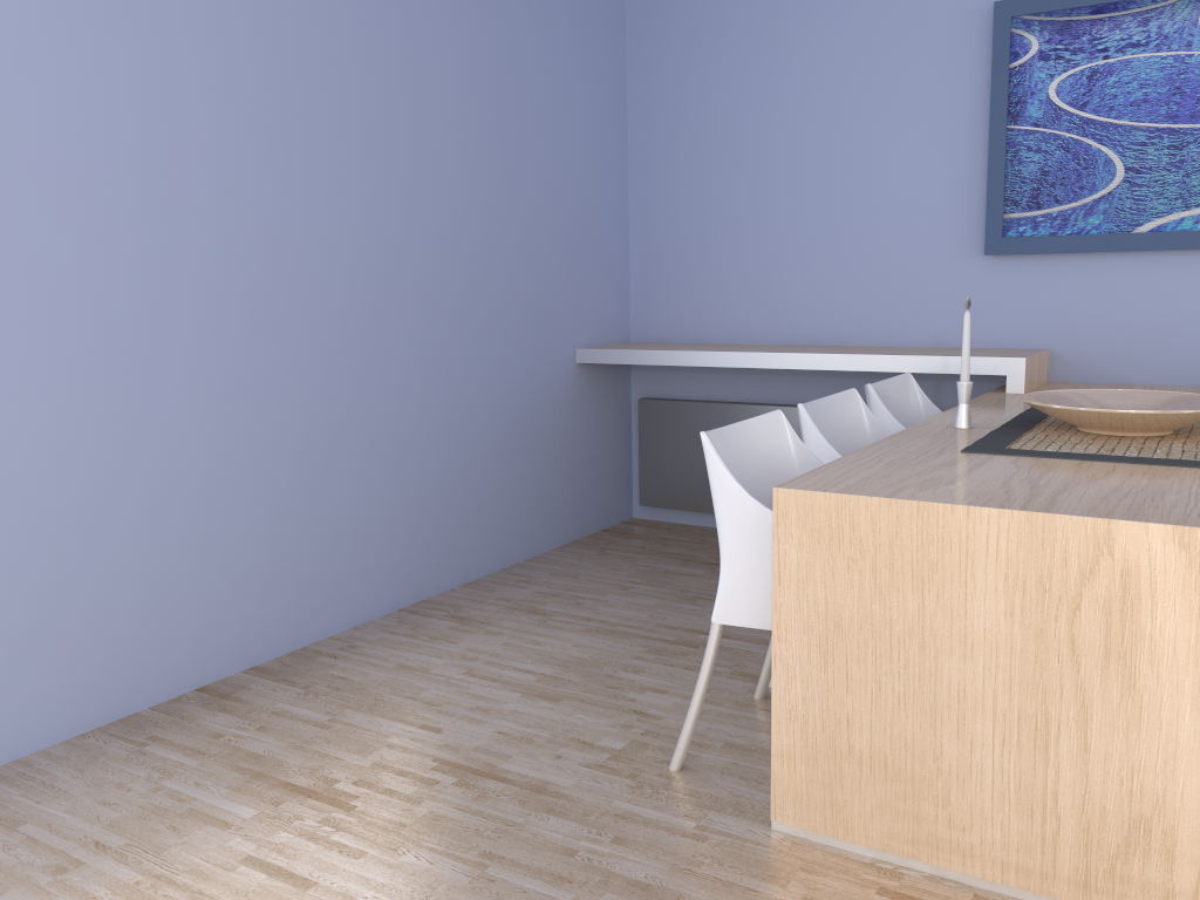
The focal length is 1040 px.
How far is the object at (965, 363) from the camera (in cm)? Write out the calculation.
Edges: (968, 296), (963, 429)
True size ≈ 35.1 cm
Apparent size = √((968 - 963)² + (429 - 296)²) = 133 px
Distance = focal length · true size / apparent size = 1040 · 35.1 / 133 = 274.5 cm
